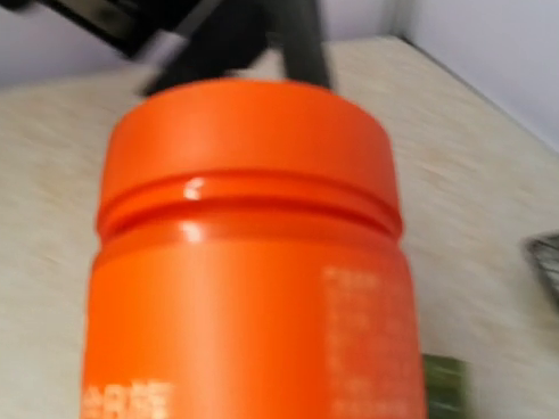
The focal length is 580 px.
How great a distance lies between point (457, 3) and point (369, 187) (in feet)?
2.776

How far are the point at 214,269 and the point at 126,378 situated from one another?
0.017 meters

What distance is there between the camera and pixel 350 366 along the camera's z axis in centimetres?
6.6

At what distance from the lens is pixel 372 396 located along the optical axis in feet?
0.219

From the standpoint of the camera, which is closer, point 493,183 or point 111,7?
point 111,7

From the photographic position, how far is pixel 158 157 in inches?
2.97

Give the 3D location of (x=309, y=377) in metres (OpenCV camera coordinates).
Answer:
(0.003, 0.019, 0.064)

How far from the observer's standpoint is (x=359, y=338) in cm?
6.8

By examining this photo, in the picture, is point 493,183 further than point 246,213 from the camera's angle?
Yes

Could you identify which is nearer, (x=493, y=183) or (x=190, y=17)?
(x=190, y=17)

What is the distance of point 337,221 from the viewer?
0.074 metres

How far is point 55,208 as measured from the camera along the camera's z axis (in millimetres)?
512

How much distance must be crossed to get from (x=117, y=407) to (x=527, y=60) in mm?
785

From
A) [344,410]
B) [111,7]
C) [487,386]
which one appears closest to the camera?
[344,410]

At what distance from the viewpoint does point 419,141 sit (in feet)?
2.194

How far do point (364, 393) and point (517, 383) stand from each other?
0.413 meters

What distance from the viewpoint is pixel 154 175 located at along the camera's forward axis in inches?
2.92

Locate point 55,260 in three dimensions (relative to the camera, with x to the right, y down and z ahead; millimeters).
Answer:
(-187, 43, 464)

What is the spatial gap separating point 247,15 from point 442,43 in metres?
0.782

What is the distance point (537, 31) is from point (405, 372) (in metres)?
0.752

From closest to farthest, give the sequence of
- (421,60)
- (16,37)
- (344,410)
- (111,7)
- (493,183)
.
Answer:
(344,410) → (111,7) → (493,183) → (16,37) → (421,60)

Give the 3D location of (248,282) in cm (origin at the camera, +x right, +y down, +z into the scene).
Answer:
(-0.4, 0.9, 6.7)

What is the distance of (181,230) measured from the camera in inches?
2.81
